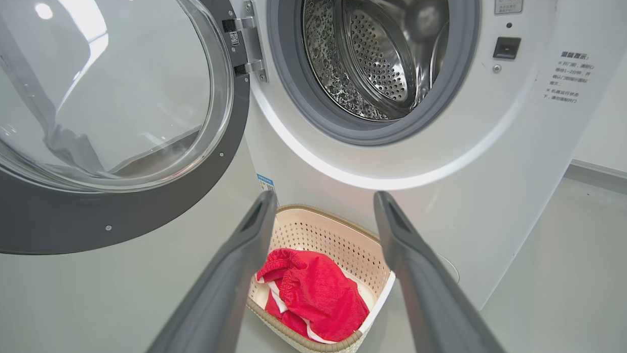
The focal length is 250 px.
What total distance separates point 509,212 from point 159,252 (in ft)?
2.426

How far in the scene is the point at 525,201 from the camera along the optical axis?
29.3 cm

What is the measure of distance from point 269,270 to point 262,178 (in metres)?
0.247

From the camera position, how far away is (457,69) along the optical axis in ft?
0.942

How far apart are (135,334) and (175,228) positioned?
294 mm

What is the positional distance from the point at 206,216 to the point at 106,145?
460 millimetres

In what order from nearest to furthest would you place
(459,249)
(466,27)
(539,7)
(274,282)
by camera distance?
(539,7)
(466,27)
(459,249)
(274,282)

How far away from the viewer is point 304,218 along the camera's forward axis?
0.528m

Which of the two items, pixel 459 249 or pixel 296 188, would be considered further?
pixel 296 188

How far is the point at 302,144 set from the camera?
1.656ft

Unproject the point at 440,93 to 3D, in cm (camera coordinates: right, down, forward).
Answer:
(15.4, -10.2, 30.9)

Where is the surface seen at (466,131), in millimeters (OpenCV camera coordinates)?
(189, -56, 312)

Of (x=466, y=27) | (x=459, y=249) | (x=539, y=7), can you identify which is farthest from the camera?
(x=459, y=249)

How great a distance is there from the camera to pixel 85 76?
285 millimetres

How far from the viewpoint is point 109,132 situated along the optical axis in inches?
12.10

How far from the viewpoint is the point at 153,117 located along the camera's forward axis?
344mm

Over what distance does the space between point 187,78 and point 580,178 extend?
108.7 cm

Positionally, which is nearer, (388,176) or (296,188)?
(388,176)

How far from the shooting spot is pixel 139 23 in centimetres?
30.9

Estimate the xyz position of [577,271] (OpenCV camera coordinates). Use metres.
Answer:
(0.569, 0.203, 0.494)

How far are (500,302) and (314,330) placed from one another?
37.2cm

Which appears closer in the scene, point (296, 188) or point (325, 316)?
point (325, 316)

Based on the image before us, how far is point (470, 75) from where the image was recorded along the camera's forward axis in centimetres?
28.3
